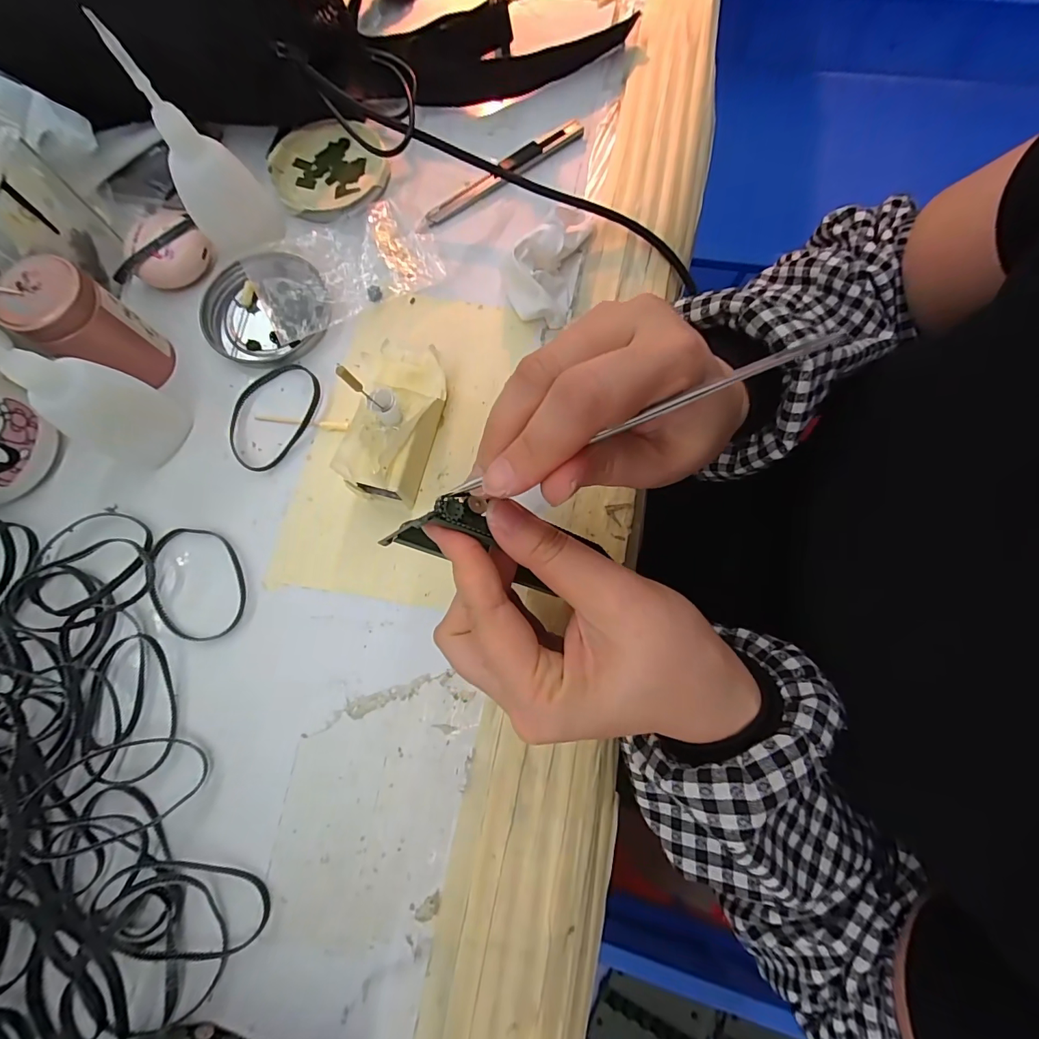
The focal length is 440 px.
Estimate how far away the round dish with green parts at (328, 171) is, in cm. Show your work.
Opposite edges: (267, 170), (390, 170)
Actual size: about 8.5 cm
Size in pixels = 390 - 267 = 123 px
Distance from the camera = focal length * actual size / size in pixels = 440 * 8.5 / 123 = 30.4 cm
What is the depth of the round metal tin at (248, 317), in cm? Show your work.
Opposite edges: (208, 285), (306, 353)
Actual size: about 7.6 cm
Size in pixels = sqrt((306 - 208)^2 + (353 - 285)^2) = 119 px
Distance from the camera = focal length * actual size / size in pixels = 440 * 7.6 / 119 = 28.1 cm
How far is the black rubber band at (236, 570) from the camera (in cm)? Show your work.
Opposite edges: (197, 529), (197, 643)
Actual size: about 6.3 cm
Size in pixels = 643 - 529 = 114 px
Distance from the camera = focal length * actual size / size in pixels = 440 * 6.3 / 114 = 24.3 cm
